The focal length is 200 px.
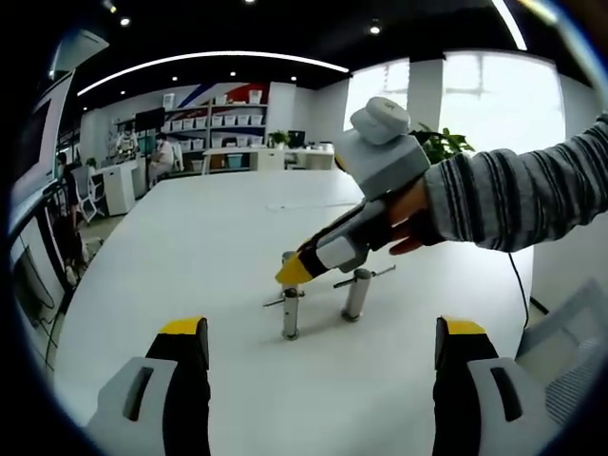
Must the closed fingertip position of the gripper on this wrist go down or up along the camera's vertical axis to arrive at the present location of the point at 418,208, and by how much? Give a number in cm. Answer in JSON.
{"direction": "up", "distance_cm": 7.8}

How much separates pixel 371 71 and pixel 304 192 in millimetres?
4247

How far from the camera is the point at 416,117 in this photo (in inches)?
95.83

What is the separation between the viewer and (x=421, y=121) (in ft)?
7.787

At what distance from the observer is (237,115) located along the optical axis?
13.863ft

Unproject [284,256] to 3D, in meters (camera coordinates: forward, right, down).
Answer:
(0.215, -0.035, 0.025)

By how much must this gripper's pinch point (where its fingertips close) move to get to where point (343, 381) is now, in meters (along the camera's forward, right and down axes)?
(0.031, 0.020, 0.078)

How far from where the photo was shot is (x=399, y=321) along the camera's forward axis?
21.8 cm

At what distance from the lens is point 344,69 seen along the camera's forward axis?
133.68 inches

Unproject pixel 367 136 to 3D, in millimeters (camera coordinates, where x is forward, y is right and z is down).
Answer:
(138, 38, -73)

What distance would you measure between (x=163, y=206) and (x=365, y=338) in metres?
0.610

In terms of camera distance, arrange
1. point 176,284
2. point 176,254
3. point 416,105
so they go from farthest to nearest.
point 416,105 > point 176,254 > point 176,284

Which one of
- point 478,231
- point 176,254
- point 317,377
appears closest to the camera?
point 478,231

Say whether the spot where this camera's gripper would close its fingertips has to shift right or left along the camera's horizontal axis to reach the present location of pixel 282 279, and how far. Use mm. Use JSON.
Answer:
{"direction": "left", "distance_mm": 40}

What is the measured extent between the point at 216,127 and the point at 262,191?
4734 mm

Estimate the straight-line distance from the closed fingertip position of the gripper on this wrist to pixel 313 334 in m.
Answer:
0.095

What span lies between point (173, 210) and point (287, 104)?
5627mm

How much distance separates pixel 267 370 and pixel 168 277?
20.0 cm

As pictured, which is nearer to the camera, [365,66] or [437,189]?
[437,189]

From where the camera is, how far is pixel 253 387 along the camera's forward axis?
131mm

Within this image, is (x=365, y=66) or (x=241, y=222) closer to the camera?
(x=241, y=222)

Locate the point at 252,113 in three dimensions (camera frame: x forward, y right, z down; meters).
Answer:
(4.421, -1.706, -3.125)

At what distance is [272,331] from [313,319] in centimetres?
5.0

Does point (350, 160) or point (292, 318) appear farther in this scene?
point (292, 318)

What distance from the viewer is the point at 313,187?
76.9cm

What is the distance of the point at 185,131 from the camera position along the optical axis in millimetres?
3716

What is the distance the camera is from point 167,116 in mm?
3471
